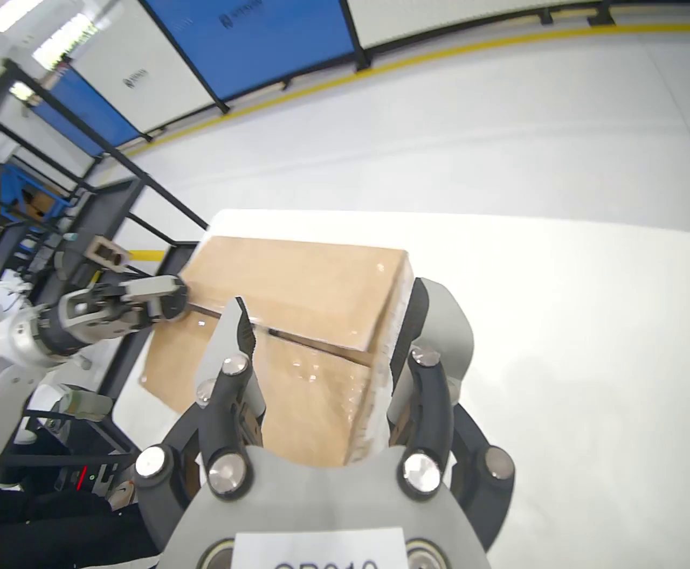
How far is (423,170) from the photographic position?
1.276 m

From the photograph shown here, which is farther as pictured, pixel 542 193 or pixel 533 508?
pixel 542 193

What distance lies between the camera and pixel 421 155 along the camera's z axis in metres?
1.321

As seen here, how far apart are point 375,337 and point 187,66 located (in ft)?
10.375

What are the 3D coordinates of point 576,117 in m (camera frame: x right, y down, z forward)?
(1.109, -0.786, 1.055)

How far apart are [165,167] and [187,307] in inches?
118.01

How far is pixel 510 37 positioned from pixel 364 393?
2.357 meters

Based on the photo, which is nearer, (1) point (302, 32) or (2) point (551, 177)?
(2) point (551, 177)

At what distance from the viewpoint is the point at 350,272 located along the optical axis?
26.3 centimetres

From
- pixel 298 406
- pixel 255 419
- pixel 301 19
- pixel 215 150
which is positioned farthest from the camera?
pixel 215 150

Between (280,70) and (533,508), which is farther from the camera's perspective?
(280,70)

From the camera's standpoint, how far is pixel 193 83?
7.763 feet

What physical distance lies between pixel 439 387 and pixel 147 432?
2.121 ft

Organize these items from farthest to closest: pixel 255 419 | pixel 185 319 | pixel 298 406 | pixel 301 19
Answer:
pixel 301 19 > pixel 185 319 > pixel 298 406 > pixel 255 419

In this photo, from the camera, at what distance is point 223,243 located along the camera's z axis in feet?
1.227

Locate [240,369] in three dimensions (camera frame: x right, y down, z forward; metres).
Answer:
(-0.029, 0.026, 0.084)

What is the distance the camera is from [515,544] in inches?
10.08

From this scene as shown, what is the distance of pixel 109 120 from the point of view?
2.864m

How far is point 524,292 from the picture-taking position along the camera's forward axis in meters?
0.348

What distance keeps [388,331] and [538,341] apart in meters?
0.221

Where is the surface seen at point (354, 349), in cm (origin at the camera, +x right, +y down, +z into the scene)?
(1.8, 5.3, 22.5)

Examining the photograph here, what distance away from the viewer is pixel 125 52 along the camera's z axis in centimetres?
216.0

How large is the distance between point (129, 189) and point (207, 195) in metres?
1.406
